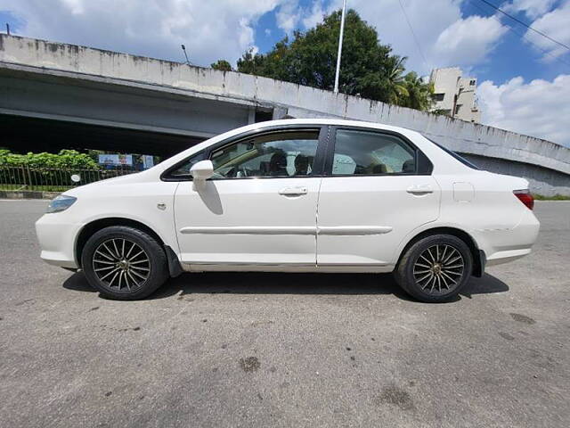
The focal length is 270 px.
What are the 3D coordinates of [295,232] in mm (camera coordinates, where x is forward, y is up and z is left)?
(2486, -171, -96)

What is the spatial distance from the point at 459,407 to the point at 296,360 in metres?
0.98

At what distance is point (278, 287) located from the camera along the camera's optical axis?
290 cm

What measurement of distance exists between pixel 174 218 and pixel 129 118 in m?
11.8

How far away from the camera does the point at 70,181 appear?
11.3m

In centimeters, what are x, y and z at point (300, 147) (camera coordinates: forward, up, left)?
(262, 65, -15)

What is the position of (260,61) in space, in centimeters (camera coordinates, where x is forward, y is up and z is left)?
(3512, 2016, 323)

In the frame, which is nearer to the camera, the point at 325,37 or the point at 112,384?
the point at 112,384

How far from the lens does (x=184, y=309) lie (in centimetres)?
244

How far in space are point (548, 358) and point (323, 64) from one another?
27.6 m

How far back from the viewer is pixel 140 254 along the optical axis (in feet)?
8.41

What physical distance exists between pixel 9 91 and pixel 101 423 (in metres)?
15.0

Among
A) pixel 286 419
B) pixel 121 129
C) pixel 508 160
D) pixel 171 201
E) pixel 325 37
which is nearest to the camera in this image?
pixel 286 419

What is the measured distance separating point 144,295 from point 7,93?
13.9 meters

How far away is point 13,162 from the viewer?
10.7m

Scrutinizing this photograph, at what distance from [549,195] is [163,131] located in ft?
80.7

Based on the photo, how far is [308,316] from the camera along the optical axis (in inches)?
94.0

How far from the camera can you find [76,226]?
2.49 metres

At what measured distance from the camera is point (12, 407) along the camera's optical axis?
1454 millimetres

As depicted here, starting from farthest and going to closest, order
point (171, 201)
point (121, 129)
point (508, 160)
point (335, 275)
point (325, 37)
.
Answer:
1. point (325, 37)
2. point (508, 160)
3. point (121, 129)
4. point (335, 275)
5. point (171, 201)

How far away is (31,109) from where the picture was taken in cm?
1100

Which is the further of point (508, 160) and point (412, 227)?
point (508, 160)

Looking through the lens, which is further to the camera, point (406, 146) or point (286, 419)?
point (406, 146)
